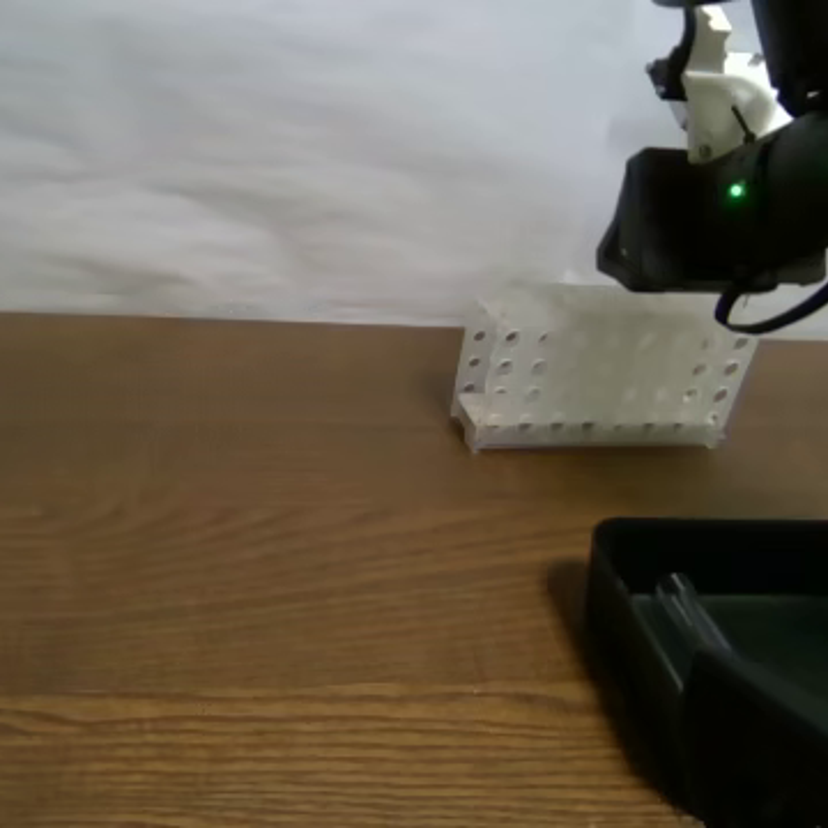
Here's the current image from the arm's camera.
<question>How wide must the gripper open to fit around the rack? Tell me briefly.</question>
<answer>About 0.104 metres across.</answer>
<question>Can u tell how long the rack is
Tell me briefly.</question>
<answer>About 0.186 metres.</answer>
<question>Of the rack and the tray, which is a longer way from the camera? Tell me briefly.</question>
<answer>I'd go with the rack.</answer>
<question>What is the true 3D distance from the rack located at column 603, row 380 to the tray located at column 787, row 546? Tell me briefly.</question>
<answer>About 0.145 metres.</answer>
